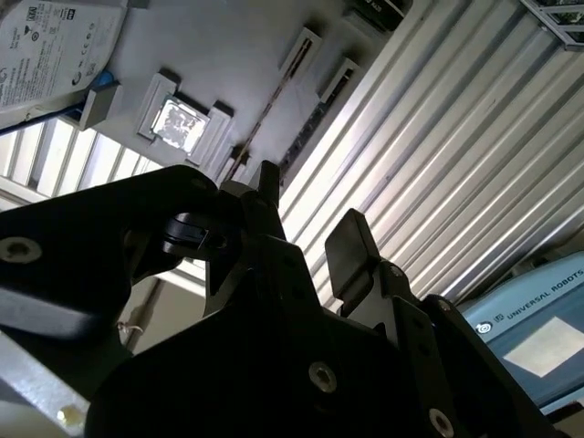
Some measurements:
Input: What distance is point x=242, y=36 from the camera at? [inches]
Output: 10.4 inches
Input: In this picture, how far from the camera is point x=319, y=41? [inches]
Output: 9.7 inches
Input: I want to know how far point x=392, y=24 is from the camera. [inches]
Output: 8.0 inches
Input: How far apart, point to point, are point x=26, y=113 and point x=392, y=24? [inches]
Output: 8.5 inches
